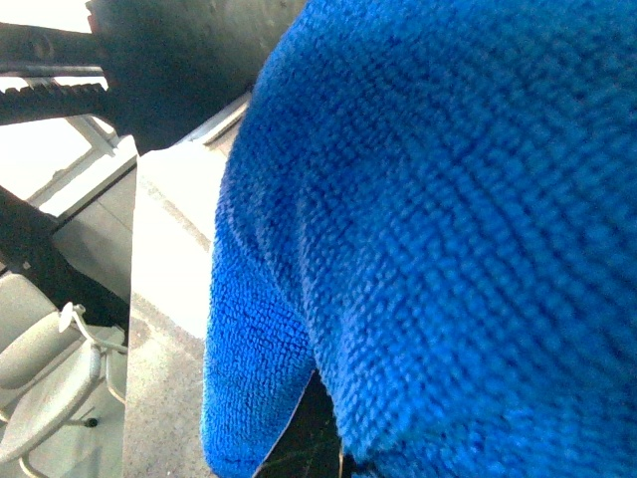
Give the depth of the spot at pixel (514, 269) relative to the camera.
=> 0.062 metres
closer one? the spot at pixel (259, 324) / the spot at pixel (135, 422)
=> the spot at pixel (259, 324)
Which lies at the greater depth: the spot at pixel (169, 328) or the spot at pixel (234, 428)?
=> the spot at pixel (169, 328)
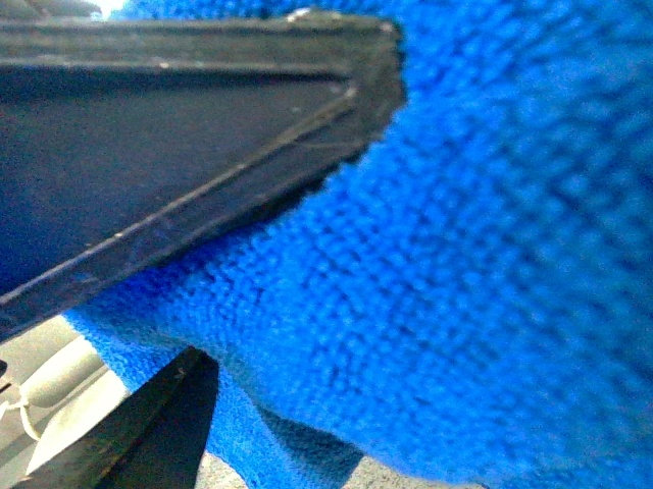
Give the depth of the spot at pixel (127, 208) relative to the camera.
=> 0.056 metres
